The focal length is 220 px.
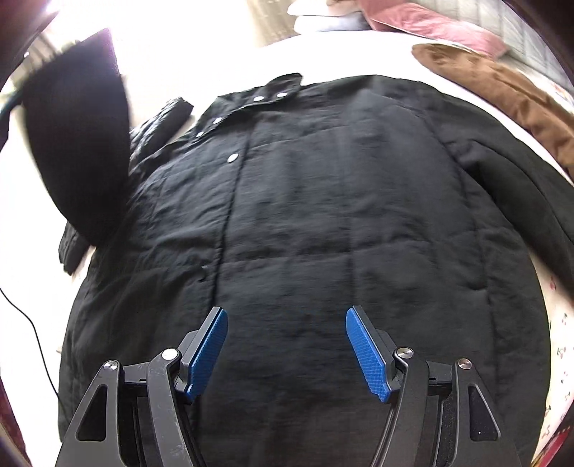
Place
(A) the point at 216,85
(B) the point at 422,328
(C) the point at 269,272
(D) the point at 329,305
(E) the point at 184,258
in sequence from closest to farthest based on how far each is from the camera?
(B) the point at 422,328, (D) the point at 329,305, (C) the point at 269,272, (E) the point at 184,258, (A) the point at 216,85

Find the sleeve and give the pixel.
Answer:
(79, 137)

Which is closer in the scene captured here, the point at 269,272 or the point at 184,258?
the point at 269,272

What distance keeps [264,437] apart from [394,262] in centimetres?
15.1

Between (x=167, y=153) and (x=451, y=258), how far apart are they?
1.544 feet

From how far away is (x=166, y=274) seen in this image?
0.215 meters

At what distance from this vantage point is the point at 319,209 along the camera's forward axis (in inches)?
7.53

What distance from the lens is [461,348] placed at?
0.311ft

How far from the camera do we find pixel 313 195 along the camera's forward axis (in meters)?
0.201

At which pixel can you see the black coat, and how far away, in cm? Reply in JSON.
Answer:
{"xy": [323, 216], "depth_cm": 18.6}

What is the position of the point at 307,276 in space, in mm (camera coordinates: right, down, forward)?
(14, 18, 164)

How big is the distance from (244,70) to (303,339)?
0.942 metres

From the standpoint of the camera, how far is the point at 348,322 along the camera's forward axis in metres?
0.112

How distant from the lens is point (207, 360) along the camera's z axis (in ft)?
0.264

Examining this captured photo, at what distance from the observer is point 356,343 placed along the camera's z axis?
0.318 ft

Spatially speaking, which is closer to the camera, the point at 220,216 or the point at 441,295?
the point at 441,295

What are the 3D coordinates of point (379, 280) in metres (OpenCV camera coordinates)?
(0.063, 0.020, 0.142)

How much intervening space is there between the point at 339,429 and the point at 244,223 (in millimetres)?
190

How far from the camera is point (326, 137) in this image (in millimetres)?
235
